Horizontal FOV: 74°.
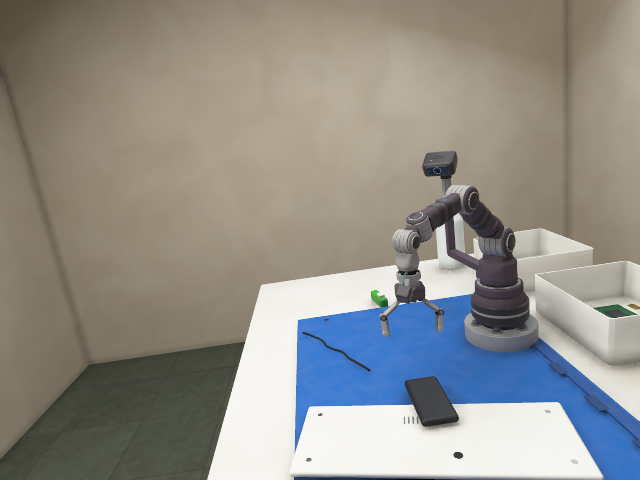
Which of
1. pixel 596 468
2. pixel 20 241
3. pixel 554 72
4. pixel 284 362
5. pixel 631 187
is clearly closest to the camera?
pixel 596 468

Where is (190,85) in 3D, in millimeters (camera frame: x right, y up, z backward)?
(-773, 922, -2543)

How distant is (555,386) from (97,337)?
286.7 centimetres

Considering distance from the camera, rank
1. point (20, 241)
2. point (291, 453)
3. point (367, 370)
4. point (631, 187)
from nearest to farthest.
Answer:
1. point (291, 453)
2. point (367, 370)
3. point (631, 187)
4. point (20, 241)

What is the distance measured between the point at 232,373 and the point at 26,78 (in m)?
2.117

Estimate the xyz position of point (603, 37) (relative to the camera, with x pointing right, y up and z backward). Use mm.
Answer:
(1515, 1082, -2277)

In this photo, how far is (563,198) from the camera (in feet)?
9.186

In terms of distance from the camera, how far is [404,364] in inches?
39.53

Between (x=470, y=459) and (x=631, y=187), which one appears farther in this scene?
(x=631, y=187)

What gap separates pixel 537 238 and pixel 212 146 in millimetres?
1893

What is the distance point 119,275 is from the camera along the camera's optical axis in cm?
279.7

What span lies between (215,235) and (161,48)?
1.150 meters

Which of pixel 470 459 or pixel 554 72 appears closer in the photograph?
pixel 470 459

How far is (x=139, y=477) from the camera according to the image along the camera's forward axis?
1.819m

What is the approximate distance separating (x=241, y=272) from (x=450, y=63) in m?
1.850

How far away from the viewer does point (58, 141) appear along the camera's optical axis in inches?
101.82

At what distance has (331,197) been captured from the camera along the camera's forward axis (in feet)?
8.972

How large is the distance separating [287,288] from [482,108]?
1.806 metres

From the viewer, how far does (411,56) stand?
2.557m

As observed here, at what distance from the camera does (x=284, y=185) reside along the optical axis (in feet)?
8.873

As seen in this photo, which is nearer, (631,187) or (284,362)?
(284,362)

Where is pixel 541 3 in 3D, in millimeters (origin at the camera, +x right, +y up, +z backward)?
(1309, 1398, -2518)

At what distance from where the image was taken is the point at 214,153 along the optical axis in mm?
2641
